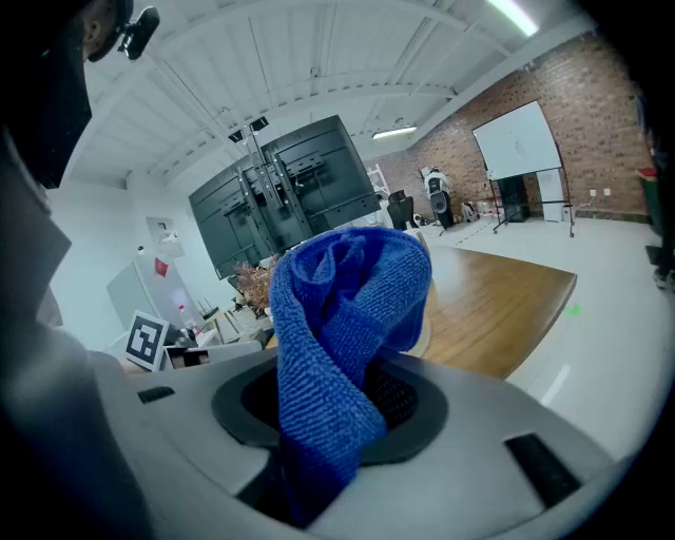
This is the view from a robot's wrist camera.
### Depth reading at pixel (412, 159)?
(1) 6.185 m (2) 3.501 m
(2) 3.501 m

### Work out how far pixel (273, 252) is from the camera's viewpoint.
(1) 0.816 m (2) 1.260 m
(1) 0.816 m

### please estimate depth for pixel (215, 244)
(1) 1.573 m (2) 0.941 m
(2) 0.941 m

